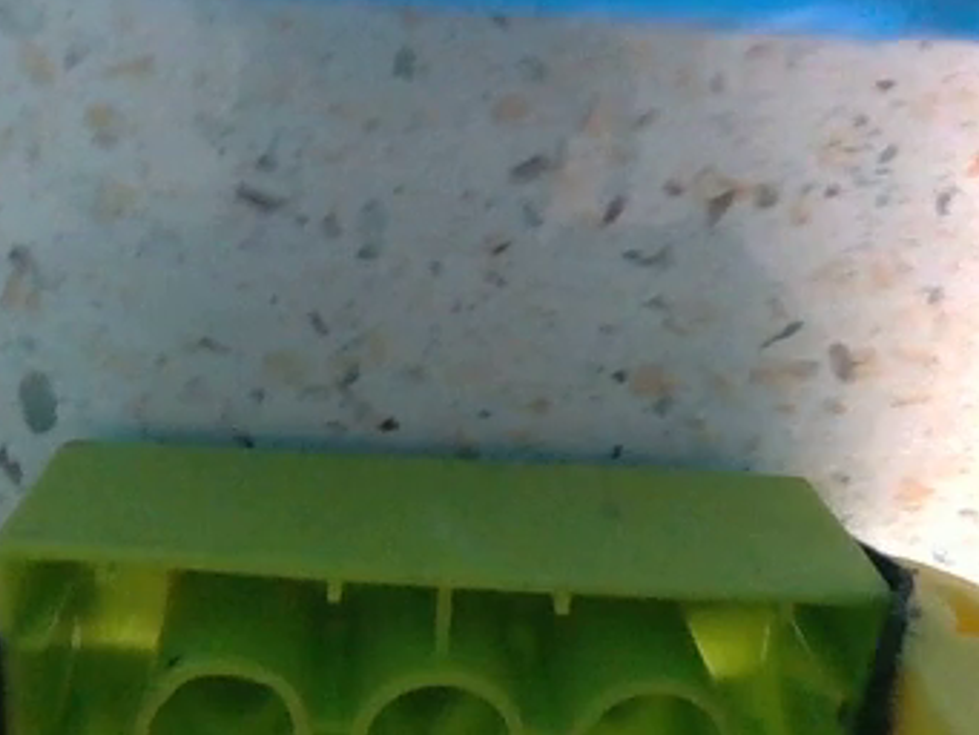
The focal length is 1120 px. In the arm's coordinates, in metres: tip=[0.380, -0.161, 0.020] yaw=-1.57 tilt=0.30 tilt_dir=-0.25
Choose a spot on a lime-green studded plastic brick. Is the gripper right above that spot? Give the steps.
Lime-green studded plastic brick: pixel (423, 670)
Going straight down, the gripper lands at: (431, 632)
Gap right in the picture ≈ -0.001 m
Gap up in the picture ≈ 0.004 m
Picture right, in the arm's axes = (cos(yaw), sin(yaw)) = (cos(-1.57), sin(-1.57)) = (0.001, -1.000)
Picture up, in the arm's axes = (-sin(yaw), cos(yaw)) = (1.000, 0.001)
Move = gap right · picture right + gap up · picture up = -0.001 · (0.001, -1.000) + 0.004 · (1.000, 0.001) = (0.004, 0.001) m
Goal = tip + move = (0.380, -0.161) + (0.004, 0.001) = (0.384, -0.160) m
Length of the move = √(0.004² + 0.001²) = 0.004 m
Lined up (within 0.02 m)? 0.004 < 0.02, so yes
